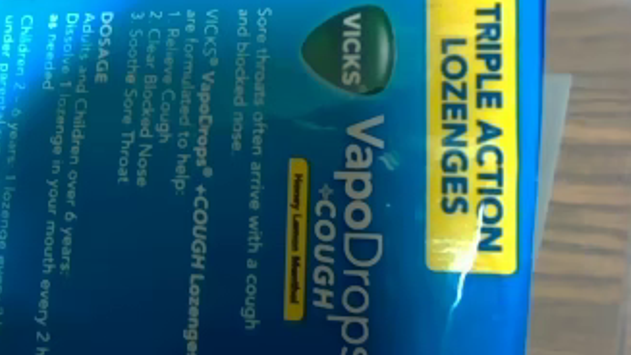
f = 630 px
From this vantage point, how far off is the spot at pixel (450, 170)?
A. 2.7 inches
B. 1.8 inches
A.
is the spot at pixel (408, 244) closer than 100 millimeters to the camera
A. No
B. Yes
B.
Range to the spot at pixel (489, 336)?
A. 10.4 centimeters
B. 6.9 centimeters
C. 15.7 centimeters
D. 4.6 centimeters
B.
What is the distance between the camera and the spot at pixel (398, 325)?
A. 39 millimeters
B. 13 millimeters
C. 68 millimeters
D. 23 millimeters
C.
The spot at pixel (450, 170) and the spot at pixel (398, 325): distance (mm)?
17 millimeters
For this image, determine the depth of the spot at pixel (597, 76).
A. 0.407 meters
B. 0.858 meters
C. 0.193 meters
C.
